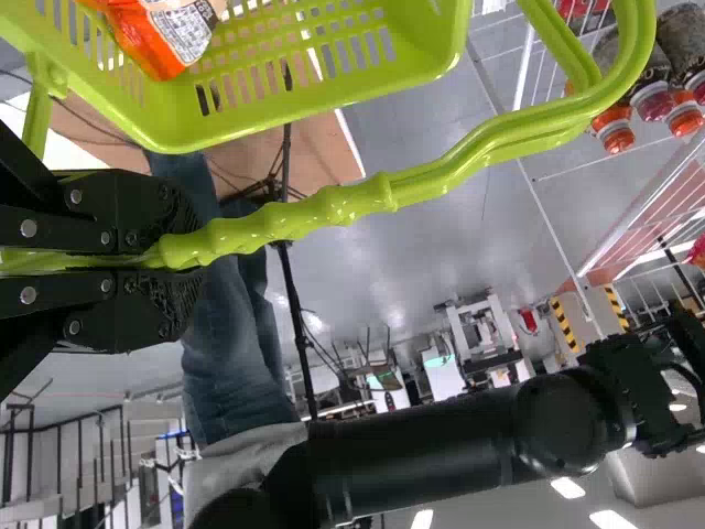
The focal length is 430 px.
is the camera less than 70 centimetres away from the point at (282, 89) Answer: Yes
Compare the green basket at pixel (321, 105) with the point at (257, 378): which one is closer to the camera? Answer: green basket at pixel (321, 105)
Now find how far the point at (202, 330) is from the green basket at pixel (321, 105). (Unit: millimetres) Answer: 793
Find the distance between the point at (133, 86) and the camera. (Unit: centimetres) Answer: 33
